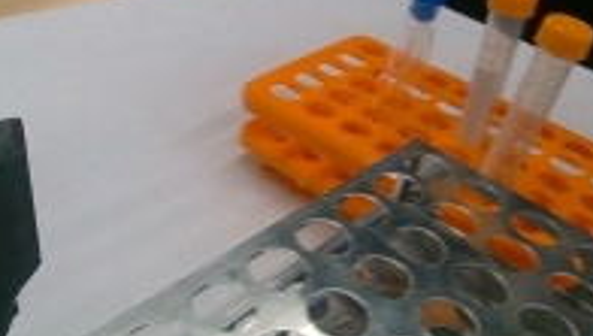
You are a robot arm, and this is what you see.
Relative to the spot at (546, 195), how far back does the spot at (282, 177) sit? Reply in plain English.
Estimated 50mm.
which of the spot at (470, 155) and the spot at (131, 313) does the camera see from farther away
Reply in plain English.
It would be the spot at (470, 155).
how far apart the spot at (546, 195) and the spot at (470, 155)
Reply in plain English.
40mm
